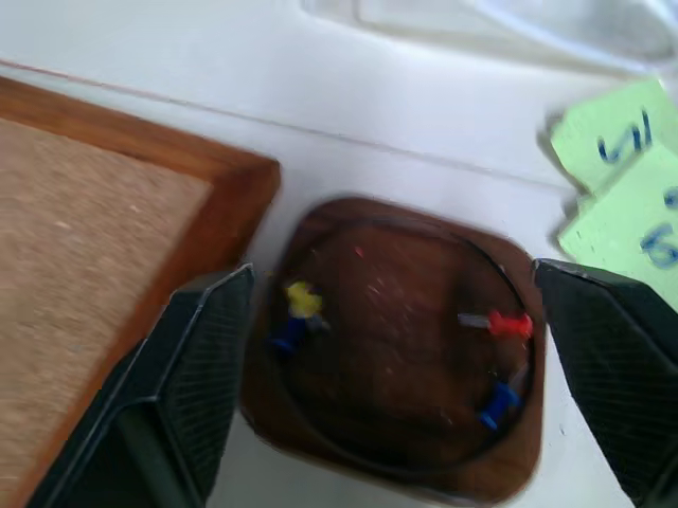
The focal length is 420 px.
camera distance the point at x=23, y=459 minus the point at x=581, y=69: -12.6 cm
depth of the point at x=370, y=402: 12.5 cm
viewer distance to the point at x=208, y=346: 7.0 cm
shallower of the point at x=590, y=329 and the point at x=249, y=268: The point at x=590, y=329
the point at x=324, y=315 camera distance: 13.6 cm
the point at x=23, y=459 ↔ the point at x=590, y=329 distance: 13.6 cm
